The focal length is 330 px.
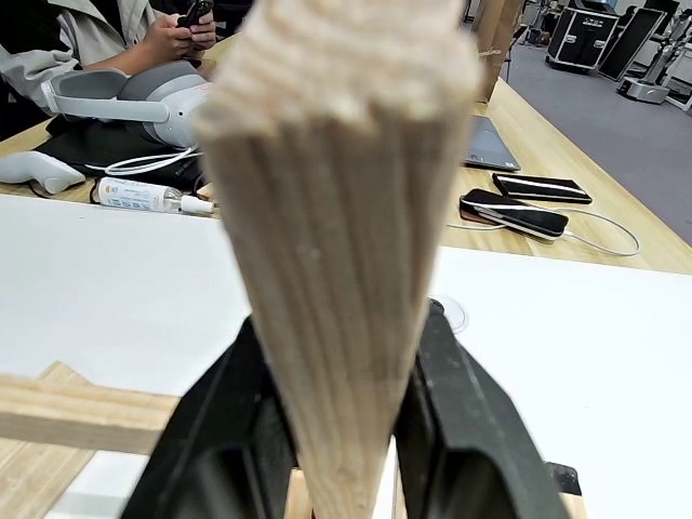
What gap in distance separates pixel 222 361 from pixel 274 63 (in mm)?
53

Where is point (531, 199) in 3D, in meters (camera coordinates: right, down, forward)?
(0.341, -0.145, 0.604)

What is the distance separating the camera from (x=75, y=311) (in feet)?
1.07

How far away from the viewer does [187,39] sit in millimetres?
845

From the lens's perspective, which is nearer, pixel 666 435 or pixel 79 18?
pixel 666 435

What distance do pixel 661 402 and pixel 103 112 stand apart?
797 millimetres

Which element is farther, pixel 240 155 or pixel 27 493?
pixel 27 493

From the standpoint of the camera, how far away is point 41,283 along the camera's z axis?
0.34m

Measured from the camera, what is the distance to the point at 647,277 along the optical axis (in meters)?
0.46

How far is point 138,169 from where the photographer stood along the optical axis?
0.48 metres

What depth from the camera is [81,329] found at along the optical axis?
312mm

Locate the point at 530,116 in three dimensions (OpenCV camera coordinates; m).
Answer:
(0.563, -0.495, 1.002)

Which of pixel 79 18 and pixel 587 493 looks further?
pixel 79 18

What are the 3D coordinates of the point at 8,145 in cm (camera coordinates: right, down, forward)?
(-58.8, -23.2, 55.9)

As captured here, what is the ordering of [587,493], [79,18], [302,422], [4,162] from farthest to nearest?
[79,18]
[4,162]
[587,493]
[302,422]

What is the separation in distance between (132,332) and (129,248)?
0.13 meters

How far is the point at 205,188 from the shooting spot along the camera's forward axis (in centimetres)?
50.2

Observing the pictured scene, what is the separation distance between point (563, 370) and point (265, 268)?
1.250 feet

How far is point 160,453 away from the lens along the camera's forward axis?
0.05 m

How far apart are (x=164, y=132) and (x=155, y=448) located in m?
0.56

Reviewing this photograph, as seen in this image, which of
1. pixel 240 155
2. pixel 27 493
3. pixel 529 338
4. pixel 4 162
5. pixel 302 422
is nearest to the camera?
pixel 240 155

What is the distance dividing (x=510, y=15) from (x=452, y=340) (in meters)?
1.23

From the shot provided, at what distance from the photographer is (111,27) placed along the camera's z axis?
0.83m
